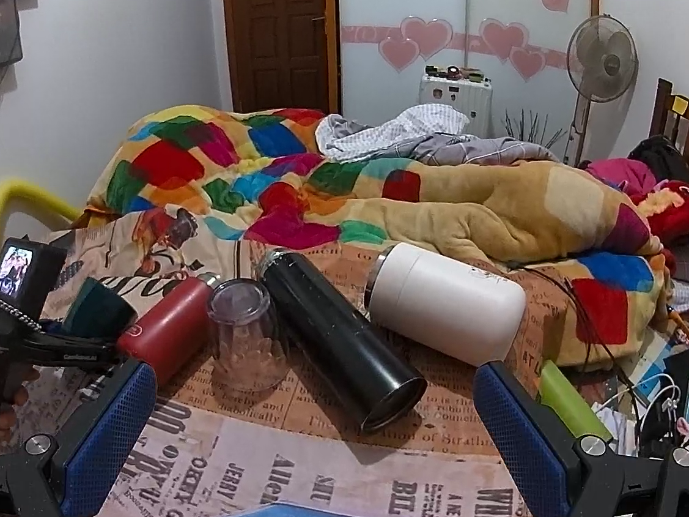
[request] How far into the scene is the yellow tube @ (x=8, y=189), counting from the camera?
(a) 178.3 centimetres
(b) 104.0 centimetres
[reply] b
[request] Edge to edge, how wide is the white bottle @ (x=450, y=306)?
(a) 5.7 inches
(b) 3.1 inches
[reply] b
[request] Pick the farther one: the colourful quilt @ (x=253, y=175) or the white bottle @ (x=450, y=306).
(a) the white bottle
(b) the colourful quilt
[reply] b
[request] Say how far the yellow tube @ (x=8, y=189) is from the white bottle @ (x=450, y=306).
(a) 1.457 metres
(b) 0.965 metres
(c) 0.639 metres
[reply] a
